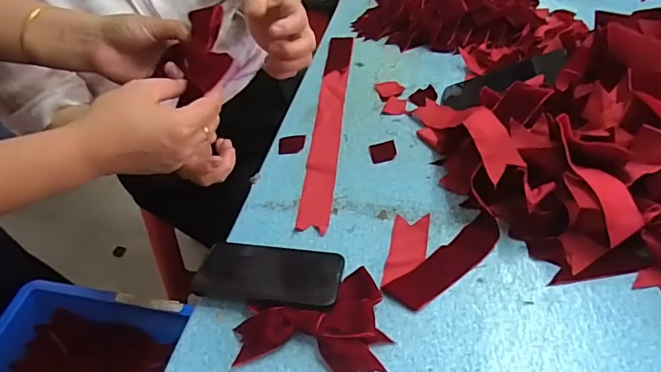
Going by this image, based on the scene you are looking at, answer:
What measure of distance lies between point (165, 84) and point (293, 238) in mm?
221

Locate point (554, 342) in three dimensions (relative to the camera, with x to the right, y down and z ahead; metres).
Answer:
(0.205, 0.142, 0.448)

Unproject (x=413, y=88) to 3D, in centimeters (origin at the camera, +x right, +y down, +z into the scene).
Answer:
(12.1, -14.1, 71.3)

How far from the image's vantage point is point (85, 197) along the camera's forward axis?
1.49 meters

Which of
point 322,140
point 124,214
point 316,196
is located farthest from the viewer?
point 124,214

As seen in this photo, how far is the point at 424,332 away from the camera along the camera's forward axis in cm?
46.8

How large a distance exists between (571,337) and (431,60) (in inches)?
18.12

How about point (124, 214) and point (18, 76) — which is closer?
point (18, 76)

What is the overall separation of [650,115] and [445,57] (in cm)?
32.3

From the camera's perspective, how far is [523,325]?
0.46 meters

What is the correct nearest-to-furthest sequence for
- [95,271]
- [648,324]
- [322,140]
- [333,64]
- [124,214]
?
[648,324]
[322,140]
[333,64]
[95,271]
[124,214]

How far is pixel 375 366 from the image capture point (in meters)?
0.44

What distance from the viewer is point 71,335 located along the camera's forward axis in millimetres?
695

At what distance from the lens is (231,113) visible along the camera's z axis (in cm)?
82.0

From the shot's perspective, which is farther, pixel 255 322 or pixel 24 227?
pixel 24 227

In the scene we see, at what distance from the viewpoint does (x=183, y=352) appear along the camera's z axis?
18.43 inches

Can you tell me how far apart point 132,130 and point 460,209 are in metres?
0.36

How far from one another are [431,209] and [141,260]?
1.10 m

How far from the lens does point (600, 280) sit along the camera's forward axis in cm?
48.6

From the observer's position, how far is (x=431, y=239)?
0.54 metres

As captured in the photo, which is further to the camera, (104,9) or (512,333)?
(104,9)

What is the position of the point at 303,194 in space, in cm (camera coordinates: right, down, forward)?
(-3.2, 1.1, 59.3)

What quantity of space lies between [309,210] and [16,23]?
354 mm
